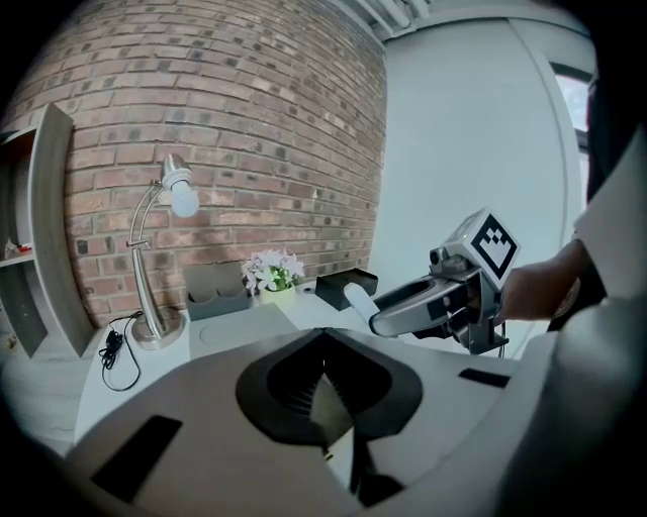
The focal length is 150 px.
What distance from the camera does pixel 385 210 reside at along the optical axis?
3.034 feet

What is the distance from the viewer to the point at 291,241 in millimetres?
600

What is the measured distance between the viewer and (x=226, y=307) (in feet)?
1.166

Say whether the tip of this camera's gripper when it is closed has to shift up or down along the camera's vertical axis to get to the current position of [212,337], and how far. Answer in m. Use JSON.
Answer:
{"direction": "down", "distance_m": 0.127}

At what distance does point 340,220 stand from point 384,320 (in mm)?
652

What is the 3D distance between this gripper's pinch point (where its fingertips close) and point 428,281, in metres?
0.148

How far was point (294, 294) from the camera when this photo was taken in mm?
512

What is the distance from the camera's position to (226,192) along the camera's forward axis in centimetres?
39.9

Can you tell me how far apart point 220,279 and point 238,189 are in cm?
27.6

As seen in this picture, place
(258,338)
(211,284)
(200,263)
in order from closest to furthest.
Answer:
(258,338) → (211,284) → (200,263)

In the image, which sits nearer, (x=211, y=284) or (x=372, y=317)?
(x=372, y=317)

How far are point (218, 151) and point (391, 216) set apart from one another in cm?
93.1

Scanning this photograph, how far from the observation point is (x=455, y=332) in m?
0.134

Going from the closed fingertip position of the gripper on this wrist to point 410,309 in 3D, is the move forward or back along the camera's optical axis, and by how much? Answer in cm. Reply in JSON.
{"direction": "forward", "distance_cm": 2.5}

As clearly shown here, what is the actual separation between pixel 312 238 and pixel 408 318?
1.853ft

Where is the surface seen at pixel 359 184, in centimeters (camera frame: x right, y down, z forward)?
(20.8, -39.2, 77.6)

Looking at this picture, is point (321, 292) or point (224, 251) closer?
point (224, 251)

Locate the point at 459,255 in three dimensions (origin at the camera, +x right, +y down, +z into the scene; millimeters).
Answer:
(153, 0, 135)

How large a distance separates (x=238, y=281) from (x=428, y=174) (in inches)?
41.20

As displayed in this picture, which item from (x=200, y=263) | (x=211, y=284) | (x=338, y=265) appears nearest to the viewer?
(x=211, y=284)

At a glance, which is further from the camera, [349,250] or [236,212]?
[349,250]

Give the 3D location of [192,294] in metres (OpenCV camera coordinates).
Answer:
(-0.347, 0.104, 0.335)

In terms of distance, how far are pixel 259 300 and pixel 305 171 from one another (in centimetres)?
52.2

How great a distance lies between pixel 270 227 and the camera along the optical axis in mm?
526

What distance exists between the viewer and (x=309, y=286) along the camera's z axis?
2.239 ft

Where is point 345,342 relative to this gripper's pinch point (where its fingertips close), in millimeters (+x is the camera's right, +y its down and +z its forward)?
(6, -4, -31)

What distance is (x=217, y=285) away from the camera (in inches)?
14.94
